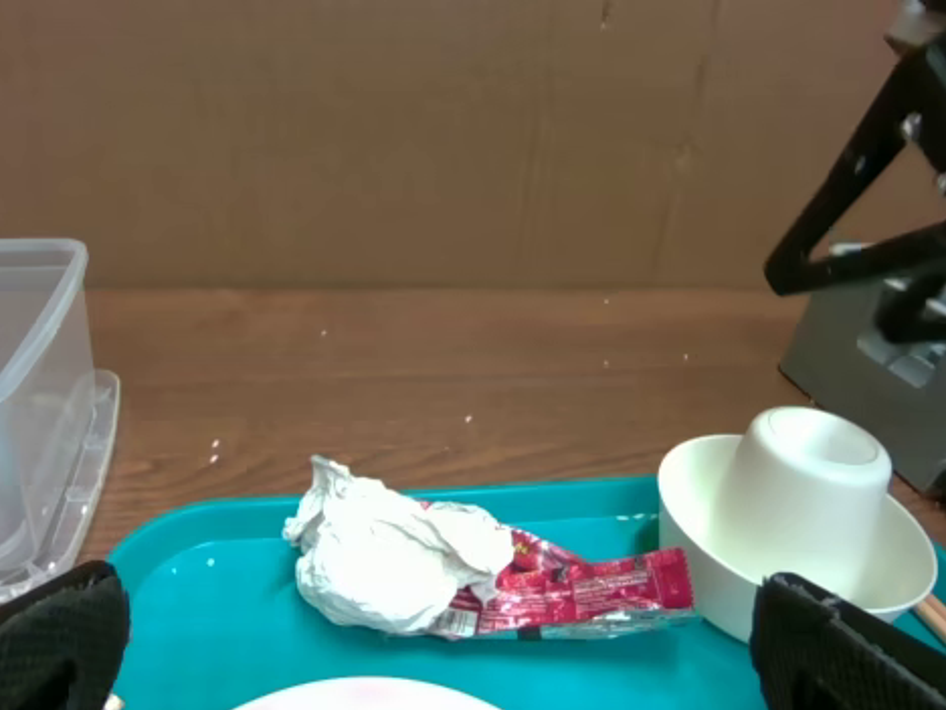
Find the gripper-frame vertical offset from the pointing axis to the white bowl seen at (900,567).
down 13.4 cm
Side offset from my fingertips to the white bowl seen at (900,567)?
right 20.3 cm
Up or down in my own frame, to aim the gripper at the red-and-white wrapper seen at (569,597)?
down
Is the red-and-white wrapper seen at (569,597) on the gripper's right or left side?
right
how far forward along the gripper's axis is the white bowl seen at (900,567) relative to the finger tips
14.9 cm
